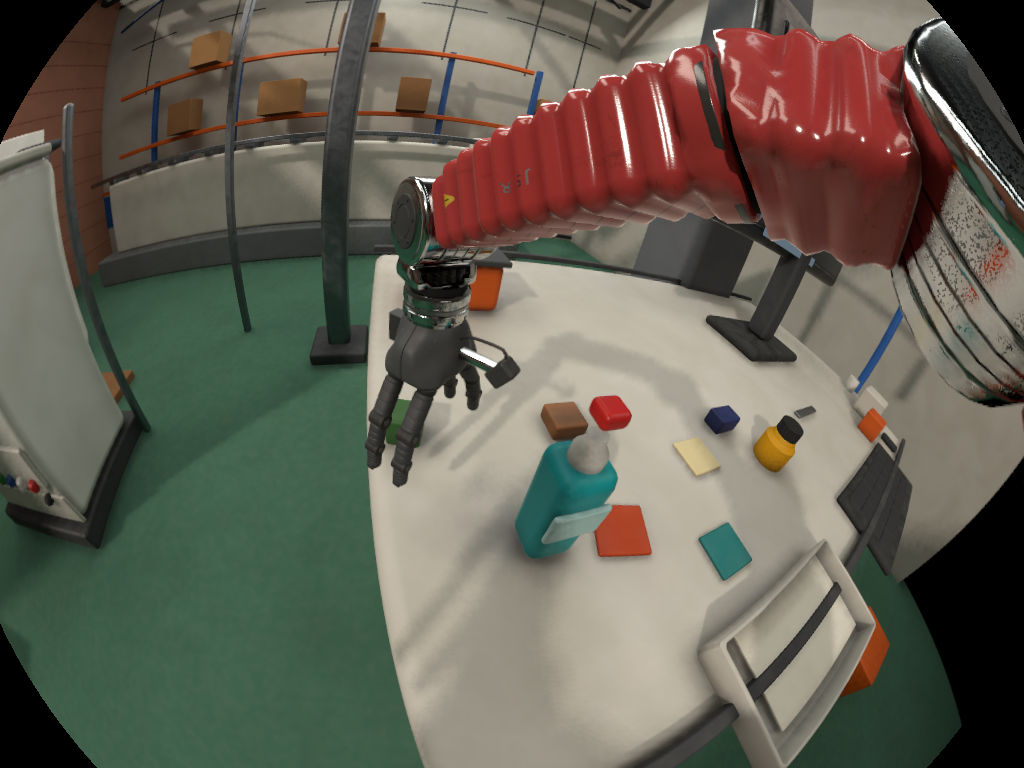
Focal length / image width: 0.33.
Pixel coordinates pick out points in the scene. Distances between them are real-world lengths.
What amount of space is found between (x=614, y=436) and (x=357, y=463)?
3.890 ft

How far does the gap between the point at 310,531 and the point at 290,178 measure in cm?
342.0

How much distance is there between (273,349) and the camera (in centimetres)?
179.9

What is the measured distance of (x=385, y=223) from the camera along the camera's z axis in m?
3.173

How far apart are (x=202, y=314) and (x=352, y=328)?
59.27 inches

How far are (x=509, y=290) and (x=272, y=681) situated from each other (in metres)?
1.468

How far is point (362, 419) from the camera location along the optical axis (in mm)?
1553

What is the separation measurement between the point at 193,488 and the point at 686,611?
5.736 feet

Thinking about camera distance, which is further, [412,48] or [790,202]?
[412,48]

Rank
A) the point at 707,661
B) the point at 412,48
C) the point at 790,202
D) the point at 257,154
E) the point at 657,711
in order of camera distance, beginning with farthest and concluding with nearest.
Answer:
the point at 412,48 → the point at 257,154 → the point at 707,661 → the point at 657,711 → the point at 790,202

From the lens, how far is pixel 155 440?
104.4cm

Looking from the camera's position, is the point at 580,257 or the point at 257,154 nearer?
the point at 257,154

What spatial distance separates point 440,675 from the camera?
9.44 inches

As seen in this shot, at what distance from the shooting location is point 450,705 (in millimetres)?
216

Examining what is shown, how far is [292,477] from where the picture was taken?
1202 millimetres

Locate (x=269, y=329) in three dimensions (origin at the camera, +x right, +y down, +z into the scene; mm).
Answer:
(-1698, -382, 1948)

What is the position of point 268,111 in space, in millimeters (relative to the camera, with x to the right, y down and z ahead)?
(-2896, -3240, 2366)

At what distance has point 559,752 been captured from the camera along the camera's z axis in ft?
0.610

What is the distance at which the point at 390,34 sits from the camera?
2.546 meters

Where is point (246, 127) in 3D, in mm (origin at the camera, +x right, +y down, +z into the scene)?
(-3595, -3474, 2651)

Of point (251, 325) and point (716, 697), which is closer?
point (716, 697)

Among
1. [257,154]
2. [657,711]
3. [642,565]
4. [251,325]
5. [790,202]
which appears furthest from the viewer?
[257,154]

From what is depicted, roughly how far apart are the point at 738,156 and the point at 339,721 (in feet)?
4.324
